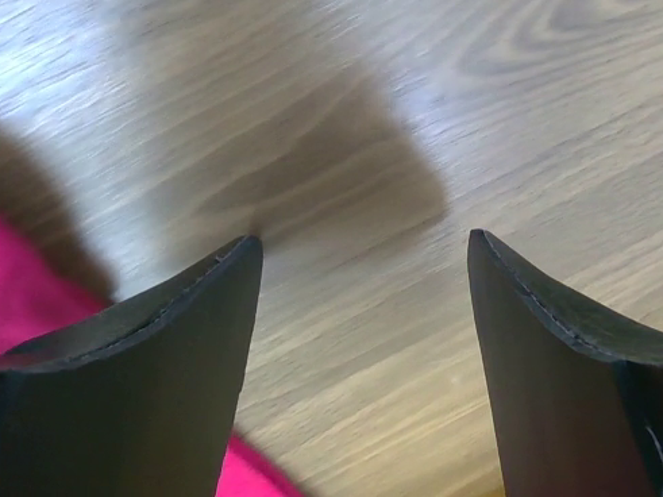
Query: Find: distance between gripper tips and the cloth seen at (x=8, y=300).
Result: Right now, the cloth seen at (x=8, y=300) is 9 cm from the gripper tips.
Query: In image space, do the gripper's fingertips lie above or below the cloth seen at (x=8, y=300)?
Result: In the photo, the gripper's fingertips are above the cloth seen at (x=8, y=300).
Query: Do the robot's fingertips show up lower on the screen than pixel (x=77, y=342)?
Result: No.
